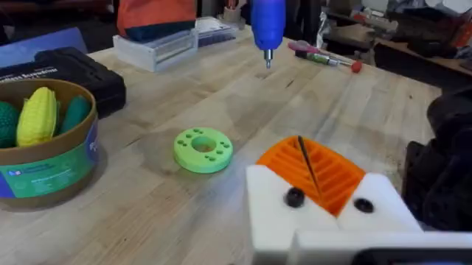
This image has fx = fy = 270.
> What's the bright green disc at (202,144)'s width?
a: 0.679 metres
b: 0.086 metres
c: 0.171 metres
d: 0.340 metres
b
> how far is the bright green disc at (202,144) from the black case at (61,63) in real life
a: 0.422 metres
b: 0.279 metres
b
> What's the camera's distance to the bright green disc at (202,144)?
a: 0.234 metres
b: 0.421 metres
b
